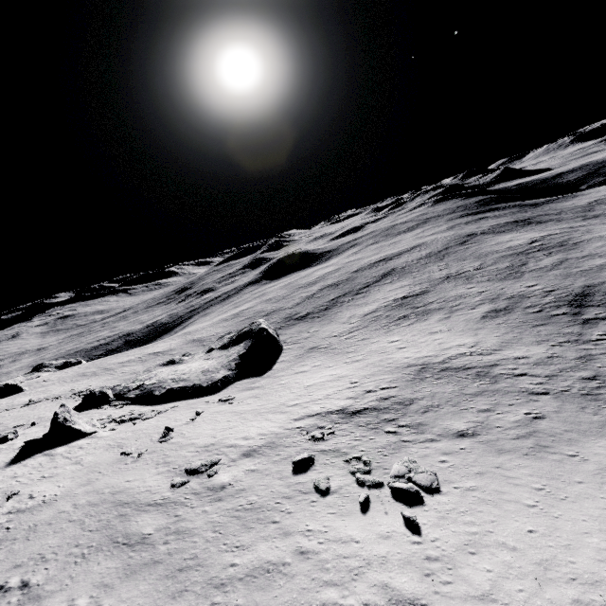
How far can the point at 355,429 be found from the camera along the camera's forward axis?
19.9m

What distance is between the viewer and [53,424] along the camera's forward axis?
81.9ft

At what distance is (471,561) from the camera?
32.8ft

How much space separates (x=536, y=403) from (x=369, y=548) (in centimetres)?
1433

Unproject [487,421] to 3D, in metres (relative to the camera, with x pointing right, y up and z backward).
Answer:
(10.88, -7.02, -17.91)

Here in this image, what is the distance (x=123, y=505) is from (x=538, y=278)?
161 ft

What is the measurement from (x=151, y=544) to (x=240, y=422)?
37.4ft

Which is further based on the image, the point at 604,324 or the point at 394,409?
the point at 604,324

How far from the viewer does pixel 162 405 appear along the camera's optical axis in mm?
34438

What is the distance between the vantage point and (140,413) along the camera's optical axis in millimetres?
30203

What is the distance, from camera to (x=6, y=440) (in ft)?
86.5

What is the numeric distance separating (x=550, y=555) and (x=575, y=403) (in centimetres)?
1153

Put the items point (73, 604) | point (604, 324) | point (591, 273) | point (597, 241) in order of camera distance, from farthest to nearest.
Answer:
point (597, 241) > point (591, 273) > point (604, 324) > point (73, 604)

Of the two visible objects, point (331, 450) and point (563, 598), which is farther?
point (331, 450)

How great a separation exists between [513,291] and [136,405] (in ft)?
161

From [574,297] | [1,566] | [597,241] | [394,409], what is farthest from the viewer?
[597,241]

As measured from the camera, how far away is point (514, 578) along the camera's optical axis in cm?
929

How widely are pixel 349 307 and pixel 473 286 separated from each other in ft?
74.2

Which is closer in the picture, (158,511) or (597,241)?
(158,511)

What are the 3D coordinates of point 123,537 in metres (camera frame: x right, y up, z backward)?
(-7.99, -10.43, -13.48)

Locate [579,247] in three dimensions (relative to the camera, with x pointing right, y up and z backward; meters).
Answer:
(41.22, 8.27, -45.25)

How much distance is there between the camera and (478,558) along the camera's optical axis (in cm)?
1007

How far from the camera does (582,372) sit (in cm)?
2088
